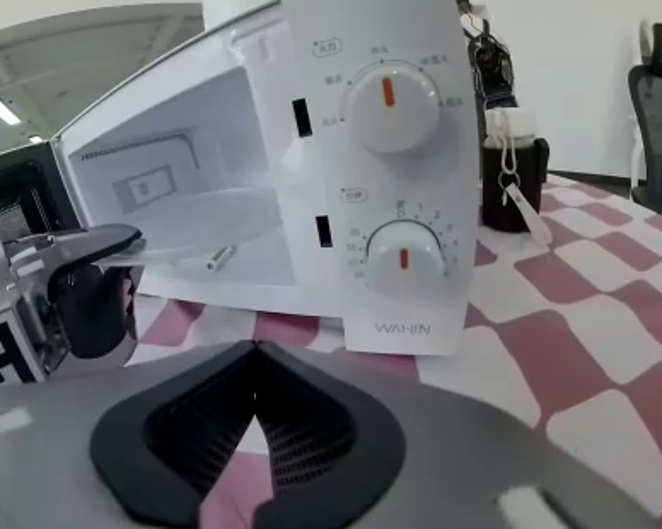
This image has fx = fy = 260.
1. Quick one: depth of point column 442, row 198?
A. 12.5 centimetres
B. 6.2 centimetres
A.
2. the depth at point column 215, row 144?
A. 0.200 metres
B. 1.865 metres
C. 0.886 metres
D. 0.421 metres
D.
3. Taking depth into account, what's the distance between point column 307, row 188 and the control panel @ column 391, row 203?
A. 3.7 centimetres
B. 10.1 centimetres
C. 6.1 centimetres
C.
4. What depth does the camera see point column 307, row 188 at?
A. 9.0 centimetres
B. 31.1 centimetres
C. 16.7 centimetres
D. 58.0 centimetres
C.
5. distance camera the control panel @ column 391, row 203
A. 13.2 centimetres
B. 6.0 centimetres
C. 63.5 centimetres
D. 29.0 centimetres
A.
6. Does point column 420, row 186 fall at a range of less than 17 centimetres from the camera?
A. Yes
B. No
A.
